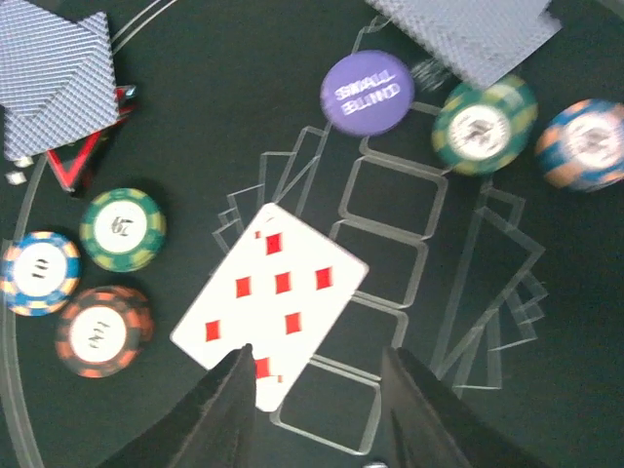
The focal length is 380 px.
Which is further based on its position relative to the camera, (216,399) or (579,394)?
(579,394)

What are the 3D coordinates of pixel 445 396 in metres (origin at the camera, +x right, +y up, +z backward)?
(0.024, -0.028, -0.065)

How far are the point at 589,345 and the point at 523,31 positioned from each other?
0.528 ft

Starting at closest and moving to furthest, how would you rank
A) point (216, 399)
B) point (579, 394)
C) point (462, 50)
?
point (216, 399) → point (579, 394) → point (462, 50)

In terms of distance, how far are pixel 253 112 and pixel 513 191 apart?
14.1cm

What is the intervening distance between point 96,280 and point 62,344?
34mm

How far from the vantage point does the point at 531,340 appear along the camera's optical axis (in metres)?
0.178

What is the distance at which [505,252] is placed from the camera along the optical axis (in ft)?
0.609

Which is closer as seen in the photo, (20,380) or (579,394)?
(579,394)

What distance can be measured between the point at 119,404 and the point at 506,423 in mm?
187

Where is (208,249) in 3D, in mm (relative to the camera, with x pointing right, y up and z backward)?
(-52, -7, -198)

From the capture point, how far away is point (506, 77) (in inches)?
7.45

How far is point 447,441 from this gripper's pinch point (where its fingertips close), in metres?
0.046

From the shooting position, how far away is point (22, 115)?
205 mm

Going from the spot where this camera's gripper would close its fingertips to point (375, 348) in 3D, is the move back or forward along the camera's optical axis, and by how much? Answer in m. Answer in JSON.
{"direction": "forward", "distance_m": 0.088}

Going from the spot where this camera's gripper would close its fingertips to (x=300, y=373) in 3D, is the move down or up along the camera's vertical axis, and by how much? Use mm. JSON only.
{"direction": "down", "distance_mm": 34}

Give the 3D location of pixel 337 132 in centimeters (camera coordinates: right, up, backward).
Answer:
(1.6, 5.5, -20.3)

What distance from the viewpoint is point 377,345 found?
184mm

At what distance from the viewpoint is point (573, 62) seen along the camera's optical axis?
0.198 metres

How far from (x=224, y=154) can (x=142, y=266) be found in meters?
0.073

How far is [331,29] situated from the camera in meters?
0.213

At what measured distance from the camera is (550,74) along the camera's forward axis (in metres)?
0.198

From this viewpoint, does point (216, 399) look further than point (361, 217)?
No

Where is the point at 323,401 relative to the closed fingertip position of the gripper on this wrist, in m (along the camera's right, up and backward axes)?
(0.004, -0.046, -0.086)

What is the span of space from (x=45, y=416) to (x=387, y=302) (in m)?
0.183

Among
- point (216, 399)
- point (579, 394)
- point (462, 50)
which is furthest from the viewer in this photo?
point (462, 50)

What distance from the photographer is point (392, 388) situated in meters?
0.083
